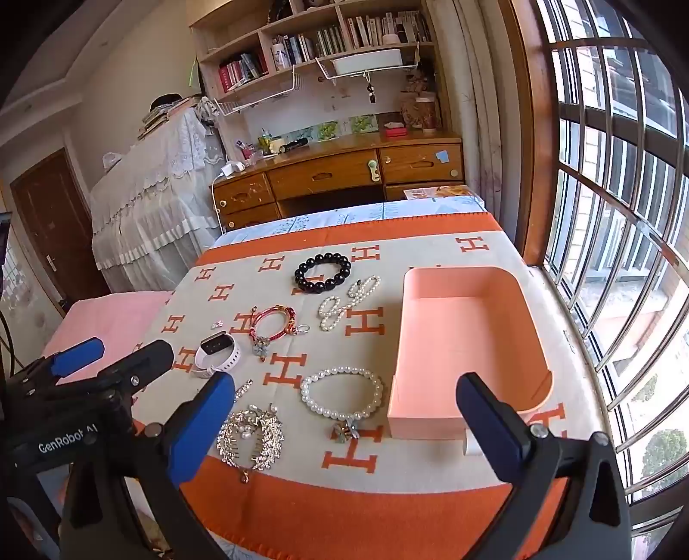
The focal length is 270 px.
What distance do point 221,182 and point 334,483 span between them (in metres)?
1.303

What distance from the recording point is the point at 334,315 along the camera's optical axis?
33.2 centimetres

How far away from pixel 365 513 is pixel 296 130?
1.712m

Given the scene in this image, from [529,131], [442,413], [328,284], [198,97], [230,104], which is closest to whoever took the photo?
[442,413]

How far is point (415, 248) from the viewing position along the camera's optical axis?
15.87 inches

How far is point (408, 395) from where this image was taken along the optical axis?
0.737 feet

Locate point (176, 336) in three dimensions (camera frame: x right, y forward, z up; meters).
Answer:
(-0.284, 0.374, -0.065)

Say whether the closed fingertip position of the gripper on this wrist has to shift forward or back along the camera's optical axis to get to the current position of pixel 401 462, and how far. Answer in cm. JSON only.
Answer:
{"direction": "forward", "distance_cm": 5.3}

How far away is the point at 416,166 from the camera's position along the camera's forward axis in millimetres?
929

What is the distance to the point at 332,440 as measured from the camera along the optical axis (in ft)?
0.693

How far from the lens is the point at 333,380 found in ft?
0.853

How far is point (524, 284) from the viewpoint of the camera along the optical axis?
0.951 feet

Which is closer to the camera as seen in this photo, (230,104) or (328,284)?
(328,284)

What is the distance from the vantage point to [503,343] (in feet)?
0.778

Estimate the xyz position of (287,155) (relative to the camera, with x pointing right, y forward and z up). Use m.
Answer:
(-0.288, 1.156, 0.707)

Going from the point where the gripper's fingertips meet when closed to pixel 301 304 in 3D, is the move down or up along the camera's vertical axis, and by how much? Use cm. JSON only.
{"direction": "up", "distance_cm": 2.7}

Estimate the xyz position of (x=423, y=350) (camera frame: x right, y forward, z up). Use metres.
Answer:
(0.081, 0.259, -0.055)

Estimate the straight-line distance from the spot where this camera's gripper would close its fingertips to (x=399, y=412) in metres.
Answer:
0.118

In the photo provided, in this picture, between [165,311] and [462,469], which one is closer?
[462,469]

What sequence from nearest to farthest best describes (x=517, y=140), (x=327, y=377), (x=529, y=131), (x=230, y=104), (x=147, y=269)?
(x=327, y=377) → (x=529, y=131) → (x=517, y=140) → (x=230, y=104) → (x=147, y=269)

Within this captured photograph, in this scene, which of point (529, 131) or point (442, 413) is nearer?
point (442, 413)

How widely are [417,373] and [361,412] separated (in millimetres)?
66

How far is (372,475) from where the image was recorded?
17.9 cm

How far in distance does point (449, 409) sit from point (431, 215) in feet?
1.260

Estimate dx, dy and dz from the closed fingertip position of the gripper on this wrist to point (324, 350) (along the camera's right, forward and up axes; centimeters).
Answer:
(-2.4, 16.3, -2.3)

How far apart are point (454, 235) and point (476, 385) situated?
0.376 m

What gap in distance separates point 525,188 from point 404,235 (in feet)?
1.964
